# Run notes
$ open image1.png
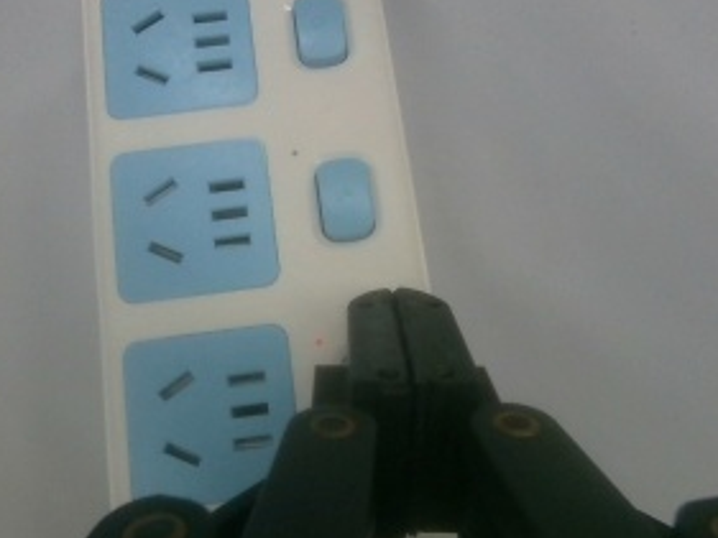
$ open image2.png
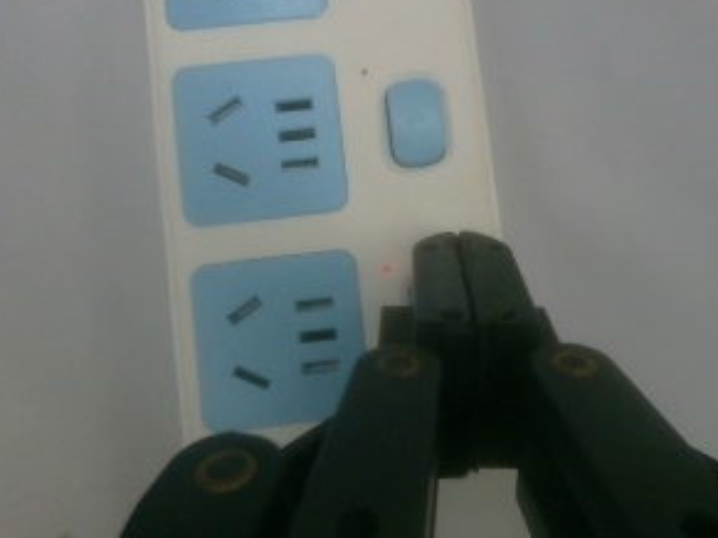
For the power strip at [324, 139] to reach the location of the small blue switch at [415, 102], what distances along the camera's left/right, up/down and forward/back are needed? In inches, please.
right by 0.8, up by 0.3, forward by 0.0
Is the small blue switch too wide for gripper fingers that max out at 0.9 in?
No.
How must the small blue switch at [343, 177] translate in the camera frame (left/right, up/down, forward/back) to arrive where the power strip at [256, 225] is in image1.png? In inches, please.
left by 0.7, down by 0.4, back by 0.0
